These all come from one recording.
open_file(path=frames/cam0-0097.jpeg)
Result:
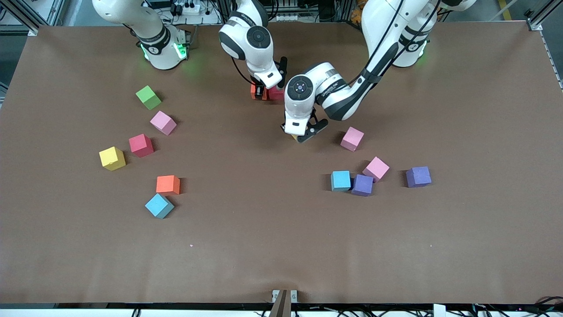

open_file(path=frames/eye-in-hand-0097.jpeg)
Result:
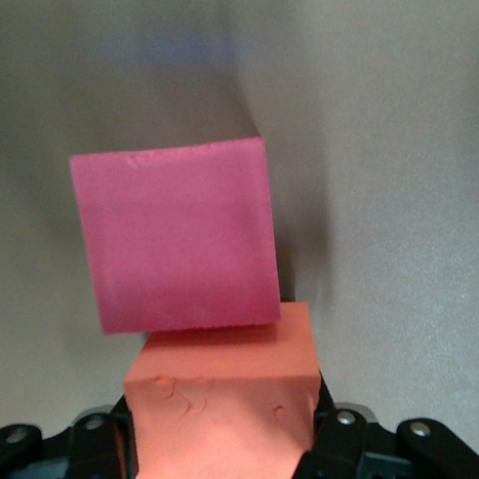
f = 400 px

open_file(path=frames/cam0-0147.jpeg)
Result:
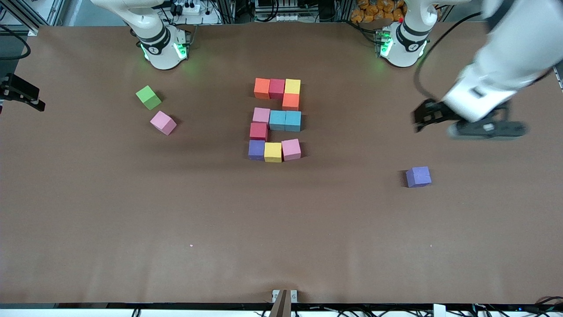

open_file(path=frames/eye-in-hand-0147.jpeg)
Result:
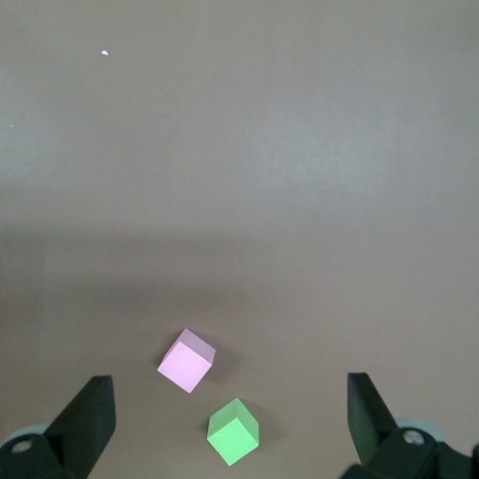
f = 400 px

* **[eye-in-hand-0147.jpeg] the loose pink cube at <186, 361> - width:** 7 cm.
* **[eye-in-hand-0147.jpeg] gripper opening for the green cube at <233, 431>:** 8 cm.
